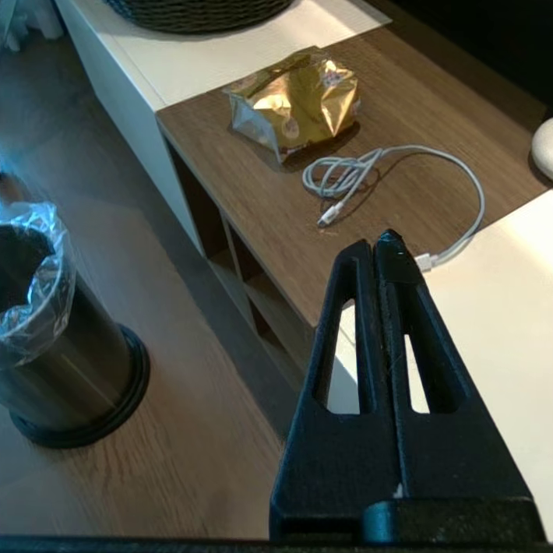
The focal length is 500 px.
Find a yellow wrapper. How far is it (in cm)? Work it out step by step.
Position in the image: (294, 100)
Edges: (239, 132), (353, 75)
Size in pixels = √((353 - 239)² + (132 - 75)²) = 127 px
True size ≈ 14.7 cm
Distance = focal length · true size / size in pixels = 500 · 14.7 / 127 = 57.9 cm
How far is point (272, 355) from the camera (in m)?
0.755
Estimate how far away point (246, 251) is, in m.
0.609
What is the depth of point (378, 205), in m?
0.536
